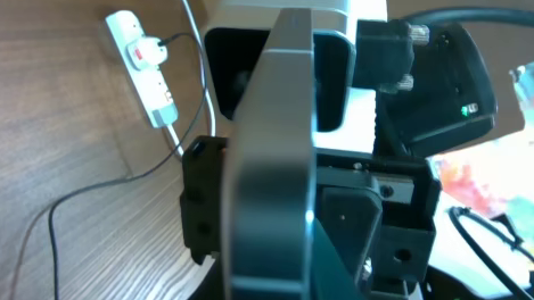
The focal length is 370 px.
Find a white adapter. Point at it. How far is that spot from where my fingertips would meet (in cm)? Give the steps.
Where the fingertips would meet: pixel (277, 236), depth ≈ 9.5 cm
White adapter: pixel (145, 55), depth ≈ 58.5 cm
Ahead = object depth - fingertip depth = 58.5 - 9.5 = 49.0 cm
Right of the fingertips ≈ -21.5 cm
Down from the fingertips ≈ -11.5 cm
Distance = √(ahead² + right² + down²) = √(49.0² + (-21.5)² + (-11.5)²) = 54.7 cm
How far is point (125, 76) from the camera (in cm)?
60.2
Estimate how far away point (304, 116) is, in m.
0.064
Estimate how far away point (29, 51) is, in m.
0.449
